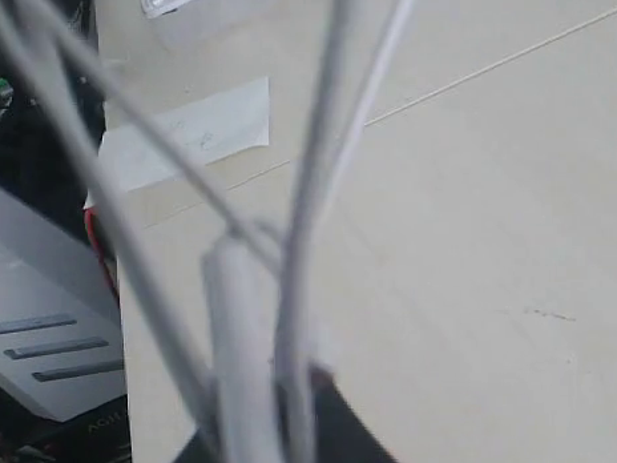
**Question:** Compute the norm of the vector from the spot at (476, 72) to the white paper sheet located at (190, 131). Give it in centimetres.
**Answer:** 29.8 cm.

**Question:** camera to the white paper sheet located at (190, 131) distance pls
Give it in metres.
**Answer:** 0.703 m.

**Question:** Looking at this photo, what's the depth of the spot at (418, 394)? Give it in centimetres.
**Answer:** 39.2 cm.

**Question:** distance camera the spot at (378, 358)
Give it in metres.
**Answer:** 0.418 m.

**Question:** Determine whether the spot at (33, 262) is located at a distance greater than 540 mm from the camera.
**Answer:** Yes.

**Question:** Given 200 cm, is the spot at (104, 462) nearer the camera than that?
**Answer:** Yes.

